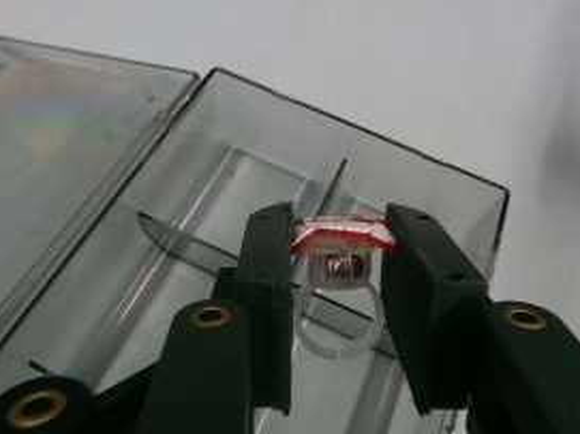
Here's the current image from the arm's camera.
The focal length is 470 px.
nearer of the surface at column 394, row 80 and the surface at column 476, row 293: The surface at column 476, row 293.
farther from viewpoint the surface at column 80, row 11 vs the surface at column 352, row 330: The surface at column 80, row 11.
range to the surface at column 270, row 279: 7.6 centimetres.
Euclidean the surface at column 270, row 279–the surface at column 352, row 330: 10.8 centimetres.
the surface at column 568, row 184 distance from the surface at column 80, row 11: 27.8 centimetres.
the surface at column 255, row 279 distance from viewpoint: 7.6 centimetres.
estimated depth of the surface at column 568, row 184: 23.5 centimetres.
